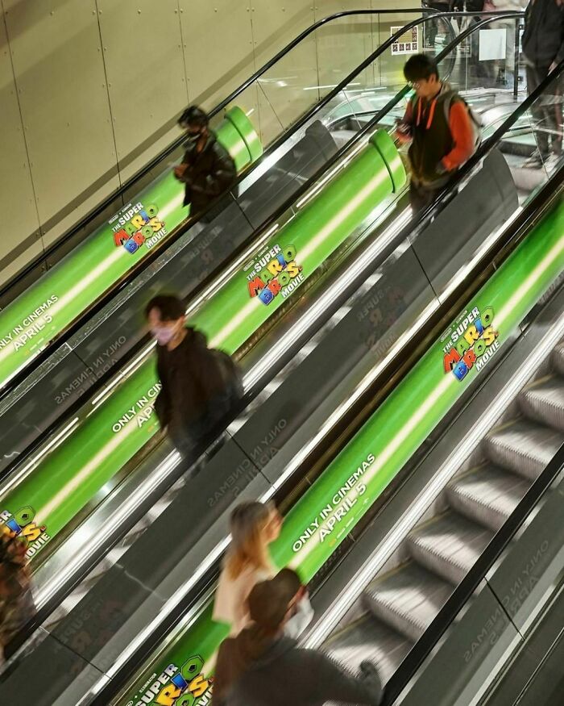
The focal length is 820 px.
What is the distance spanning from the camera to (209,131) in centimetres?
620

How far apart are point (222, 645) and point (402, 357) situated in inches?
71.6

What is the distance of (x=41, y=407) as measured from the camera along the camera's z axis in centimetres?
544

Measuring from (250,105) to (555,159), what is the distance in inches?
159

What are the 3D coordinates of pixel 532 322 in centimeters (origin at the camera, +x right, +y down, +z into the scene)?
(131, -16, 428)

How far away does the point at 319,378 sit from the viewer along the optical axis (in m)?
4.29

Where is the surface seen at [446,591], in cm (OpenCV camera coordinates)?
(74, 107, 368)

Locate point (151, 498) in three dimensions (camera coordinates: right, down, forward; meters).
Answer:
(-0.62, 0.69, 3.87)

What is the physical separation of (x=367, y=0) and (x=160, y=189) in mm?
3997

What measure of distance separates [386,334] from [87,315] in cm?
228

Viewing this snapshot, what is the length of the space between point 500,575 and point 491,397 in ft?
4.85

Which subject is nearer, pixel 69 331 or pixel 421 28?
pixel 69 331

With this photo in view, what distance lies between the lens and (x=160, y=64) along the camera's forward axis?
814 centimetres

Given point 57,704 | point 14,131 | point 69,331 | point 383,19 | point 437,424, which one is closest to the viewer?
point 57,704

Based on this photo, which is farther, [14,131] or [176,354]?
[14,131]

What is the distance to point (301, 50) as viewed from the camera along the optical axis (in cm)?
879

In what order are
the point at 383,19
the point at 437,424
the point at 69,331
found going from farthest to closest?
the point at 383,19, the point at 69,331, the point at 437,424

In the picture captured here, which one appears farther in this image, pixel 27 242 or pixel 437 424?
pixel 27 242

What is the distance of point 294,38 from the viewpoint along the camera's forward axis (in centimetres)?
904

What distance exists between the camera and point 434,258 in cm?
456

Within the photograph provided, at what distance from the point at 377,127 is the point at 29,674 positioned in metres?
4.59

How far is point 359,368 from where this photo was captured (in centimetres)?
437

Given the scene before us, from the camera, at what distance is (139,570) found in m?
3.75
